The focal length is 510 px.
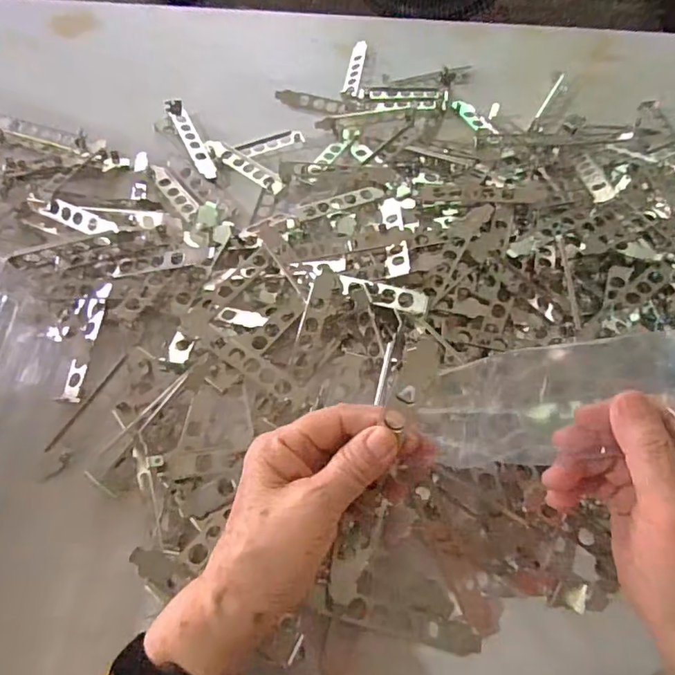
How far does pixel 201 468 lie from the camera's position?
373 mm

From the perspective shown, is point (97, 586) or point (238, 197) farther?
point (238, 197)

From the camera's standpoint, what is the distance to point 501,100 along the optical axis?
2.086 ft

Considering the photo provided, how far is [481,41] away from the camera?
0.712 meters

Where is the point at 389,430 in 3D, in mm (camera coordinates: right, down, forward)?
(30, 53, 294)

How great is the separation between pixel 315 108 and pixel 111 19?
34.2cm

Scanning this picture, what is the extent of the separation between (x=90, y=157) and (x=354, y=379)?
0.375 metres

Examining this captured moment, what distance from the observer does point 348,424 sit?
300 mm

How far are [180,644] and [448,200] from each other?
1.430 ft

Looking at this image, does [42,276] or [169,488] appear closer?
[169,488]

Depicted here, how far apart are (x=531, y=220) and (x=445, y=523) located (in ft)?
0.992

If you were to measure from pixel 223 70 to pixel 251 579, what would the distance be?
2.187 feet

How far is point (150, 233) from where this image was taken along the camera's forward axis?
0.474 metres

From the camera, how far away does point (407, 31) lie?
0.736 m

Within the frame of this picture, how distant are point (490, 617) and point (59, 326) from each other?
15.87 inches

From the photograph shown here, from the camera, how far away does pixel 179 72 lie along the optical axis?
69.6 centimetres

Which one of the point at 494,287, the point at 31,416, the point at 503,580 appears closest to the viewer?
the point at 503,580

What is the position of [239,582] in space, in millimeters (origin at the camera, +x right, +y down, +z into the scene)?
(-50, 125, 261)

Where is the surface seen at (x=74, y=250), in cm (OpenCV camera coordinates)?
(-24.1, -8.0, 47.0)

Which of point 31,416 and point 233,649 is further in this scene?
point 31,416

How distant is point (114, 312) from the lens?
17.07 inches

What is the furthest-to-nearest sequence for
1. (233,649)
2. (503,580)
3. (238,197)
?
(238,197) > (503,580) > (233,649)

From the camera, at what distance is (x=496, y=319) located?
1.500ft
